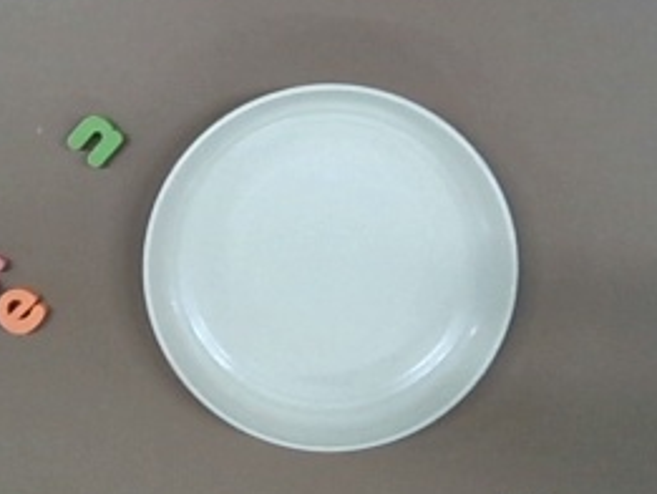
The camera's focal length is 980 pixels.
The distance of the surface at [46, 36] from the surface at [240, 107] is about 4.5 in.
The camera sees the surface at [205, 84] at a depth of 20.6 in.
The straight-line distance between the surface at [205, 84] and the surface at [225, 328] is 5.3 in.
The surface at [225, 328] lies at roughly 21.3 in from the camera.
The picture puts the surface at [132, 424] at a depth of 21.9 in.
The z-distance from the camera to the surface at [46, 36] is 20.2 in.
